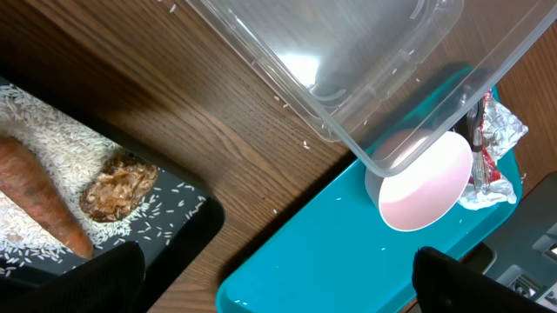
If you want to line up with the teal tray at 332,265, is it a left or a right move?
A. right B. left
-> A. right
If you want to line up with the brown chunk at 124,182, is it a left or a right move?
A. left B. right
-> A. left
If you want to line up with the black tray at 169,259, is it a left or a right move?
A. right B. left
-> B. left
In the approach direction, what's the distance between the fingertips and the teal tray at 332,265?
A. 3.7 inches B. 8.0 inches
-> B. 8.0 inches
how far do I still have to push forward to be even with the black tray at 169,259
A. 10.4 inches B. 5.2 inches
-> B. 5.2 inches
